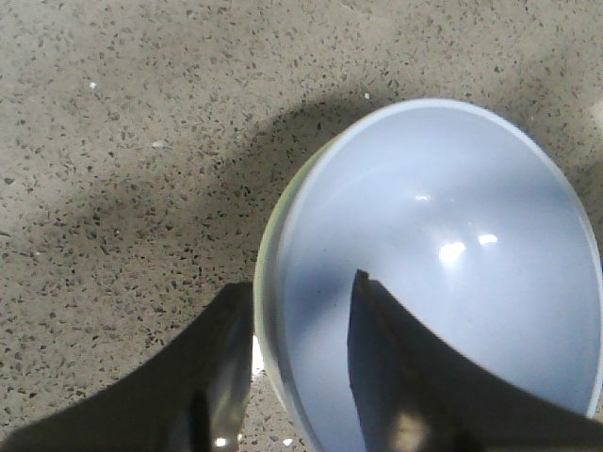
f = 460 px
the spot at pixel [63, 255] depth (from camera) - 193 millimetres.
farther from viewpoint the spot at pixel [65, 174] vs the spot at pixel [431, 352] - The spot at pixel [65, 174].
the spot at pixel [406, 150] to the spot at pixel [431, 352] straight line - 102 millimetres.
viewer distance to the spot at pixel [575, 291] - 178 millimetres.
